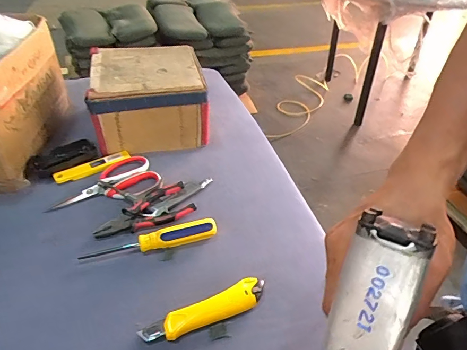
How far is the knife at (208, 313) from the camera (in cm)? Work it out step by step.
Edges: (142, 339), (264, 283)
Physical size parallel to the image plane ≈ 16.8 cm
Size in pixels = sqrt((264 - 142)^2 + (339 - 283)^2) = 134 px
Focal length ≈ 370 px
Distance from the camera = focal length * physical size / size in pixels = 370 * 16.8 / 134 = 46.4 cm
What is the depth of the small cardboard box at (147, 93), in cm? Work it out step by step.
Edges: (84, 101), (208, 101)
Physical size parallel to the image plane ≈ 25.4 cm
Size in pixels = 208 - 84 = 124 px
Distance from the camera = focal length * physical size / size in pixels = 370 * 25.4 / 124 = 75.8 cm
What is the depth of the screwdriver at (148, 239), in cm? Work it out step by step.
Edges: (77, 259), (216, 224)
Physical size parallel to the image plane ≈ 20.7 cm
Size in pixels = sqrt((216 - 77)^2 + (259 - 224)^2) = 143 px
Distance from the camera = focal length * physical size / size in pixels = 370 * 20.7 / 143 = 53.6 cm
